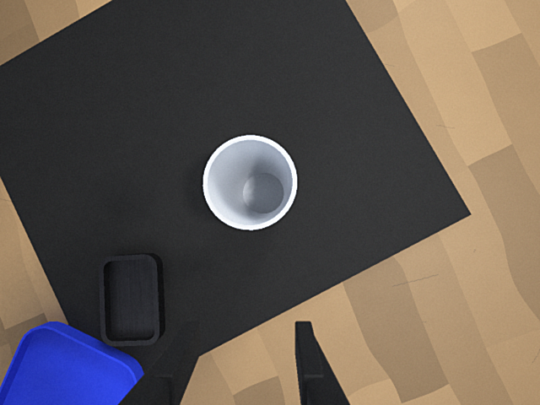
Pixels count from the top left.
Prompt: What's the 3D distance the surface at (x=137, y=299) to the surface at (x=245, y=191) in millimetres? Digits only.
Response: 151

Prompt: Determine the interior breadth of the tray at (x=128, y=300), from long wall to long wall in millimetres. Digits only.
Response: 49

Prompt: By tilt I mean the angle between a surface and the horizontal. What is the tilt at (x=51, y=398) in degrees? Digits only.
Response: 0

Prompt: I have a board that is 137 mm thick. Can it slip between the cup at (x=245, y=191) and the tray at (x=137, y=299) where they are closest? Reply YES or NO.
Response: NO.

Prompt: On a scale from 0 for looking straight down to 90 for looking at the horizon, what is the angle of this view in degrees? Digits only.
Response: 5

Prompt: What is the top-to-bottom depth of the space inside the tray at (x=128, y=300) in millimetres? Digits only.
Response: 10

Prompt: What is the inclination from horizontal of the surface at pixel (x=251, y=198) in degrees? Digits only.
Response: 0

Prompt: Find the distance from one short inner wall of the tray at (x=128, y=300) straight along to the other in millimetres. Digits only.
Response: 76

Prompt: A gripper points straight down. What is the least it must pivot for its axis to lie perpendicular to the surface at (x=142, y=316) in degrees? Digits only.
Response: 0

